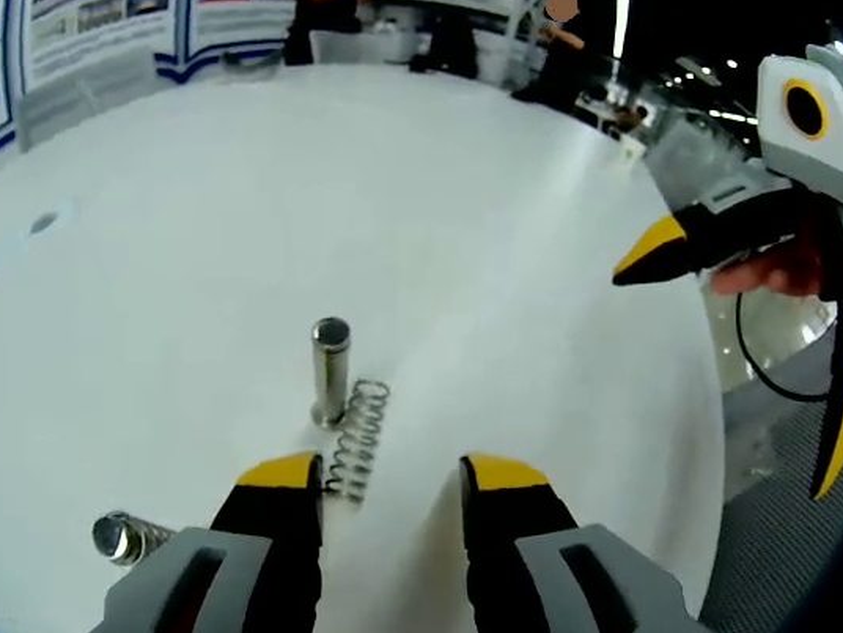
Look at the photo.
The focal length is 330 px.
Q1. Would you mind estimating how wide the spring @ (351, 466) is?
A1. 0.017 m

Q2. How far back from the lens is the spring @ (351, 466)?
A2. 0.122 m

